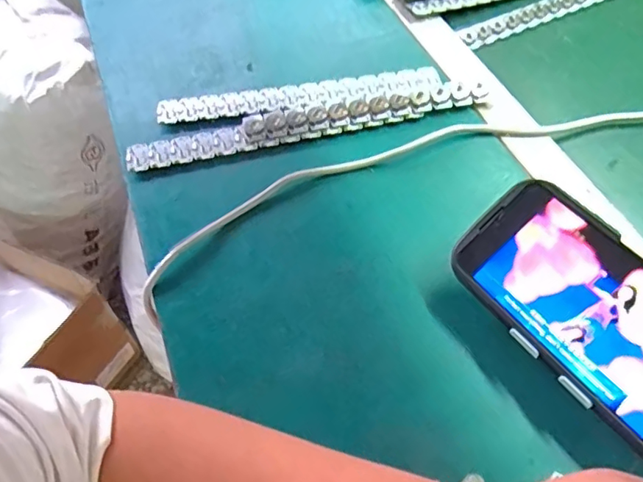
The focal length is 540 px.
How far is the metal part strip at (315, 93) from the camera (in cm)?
48.0
